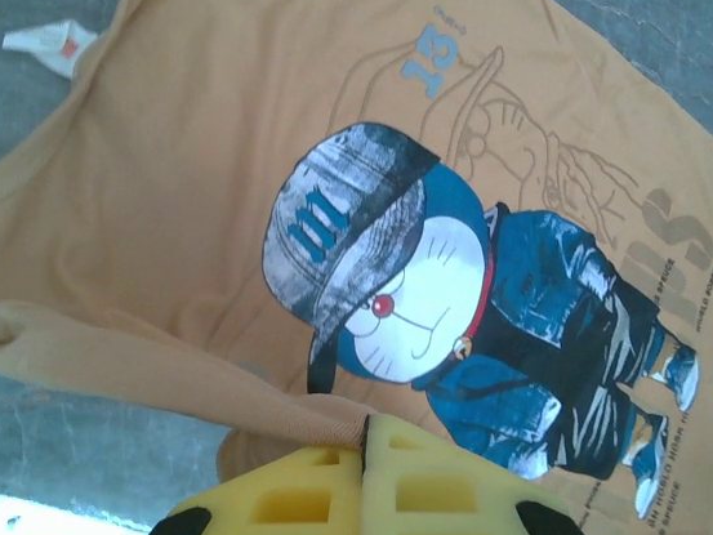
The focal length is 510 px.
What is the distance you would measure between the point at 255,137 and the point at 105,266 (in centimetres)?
10.4

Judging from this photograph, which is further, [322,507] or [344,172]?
[344,172]

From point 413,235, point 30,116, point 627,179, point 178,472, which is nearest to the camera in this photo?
point 30,116

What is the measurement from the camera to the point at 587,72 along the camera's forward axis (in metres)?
0.384

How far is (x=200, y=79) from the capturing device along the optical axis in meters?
0.269

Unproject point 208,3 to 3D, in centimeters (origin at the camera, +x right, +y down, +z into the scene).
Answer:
(-8.0, -14.3, 27.1)

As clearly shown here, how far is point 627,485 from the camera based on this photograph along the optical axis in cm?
39.5

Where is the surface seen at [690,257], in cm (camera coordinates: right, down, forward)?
(28.6, -0.9, 43.0)

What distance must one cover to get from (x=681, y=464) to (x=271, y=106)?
1.419 ft

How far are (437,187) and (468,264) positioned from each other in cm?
5.5

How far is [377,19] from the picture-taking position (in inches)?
12.29

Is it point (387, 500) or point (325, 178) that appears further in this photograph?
point (325, 178)

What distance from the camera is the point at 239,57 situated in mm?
277

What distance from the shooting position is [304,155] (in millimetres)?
292

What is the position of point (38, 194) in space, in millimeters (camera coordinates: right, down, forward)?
(-151, -35, 239)

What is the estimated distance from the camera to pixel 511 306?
1.151 feet

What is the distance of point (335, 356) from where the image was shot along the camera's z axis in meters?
0.298

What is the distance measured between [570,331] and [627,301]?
0.066 m

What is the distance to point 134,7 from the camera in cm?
25.6

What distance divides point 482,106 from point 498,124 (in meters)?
0.017

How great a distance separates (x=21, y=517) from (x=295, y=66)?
10.53 inches

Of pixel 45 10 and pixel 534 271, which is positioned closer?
pixel 45 10

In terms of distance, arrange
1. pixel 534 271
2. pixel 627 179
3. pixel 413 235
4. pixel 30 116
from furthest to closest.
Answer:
pixel 627 179, pixel 534 271, pixel 413 235, pixel 30 116
